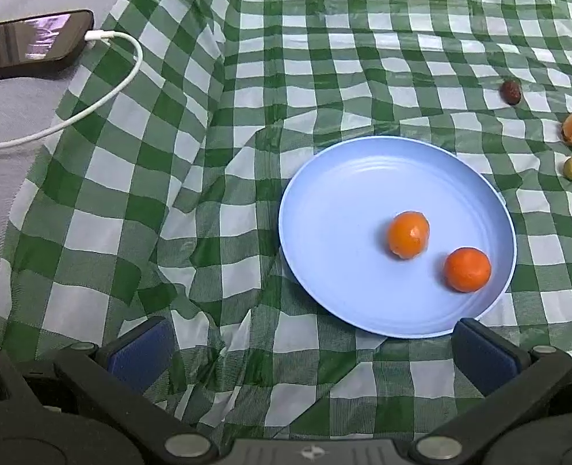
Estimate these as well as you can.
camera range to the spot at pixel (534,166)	0.399 m.
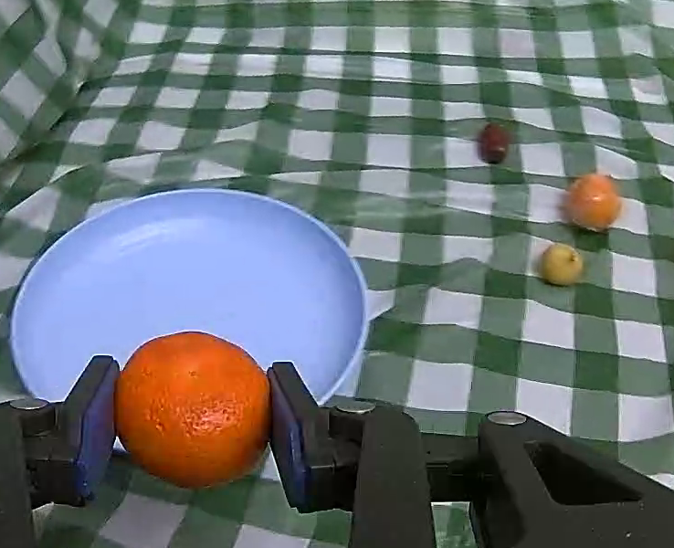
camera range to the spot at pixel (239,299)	0.402 m.
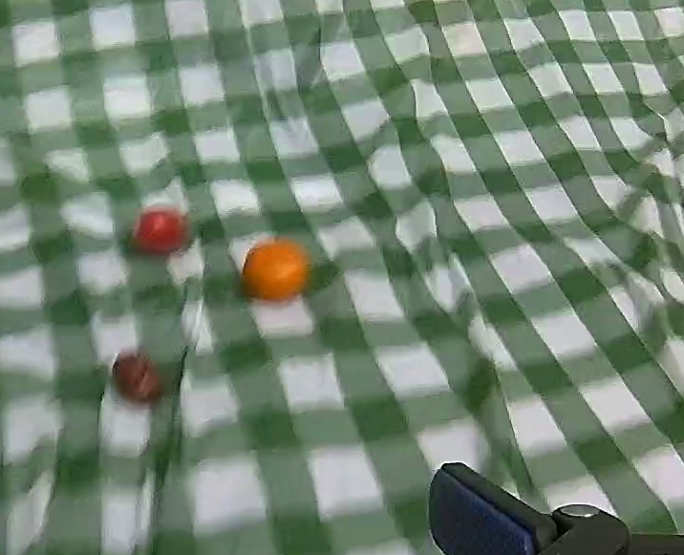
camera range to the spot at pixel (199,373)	0.360 m.
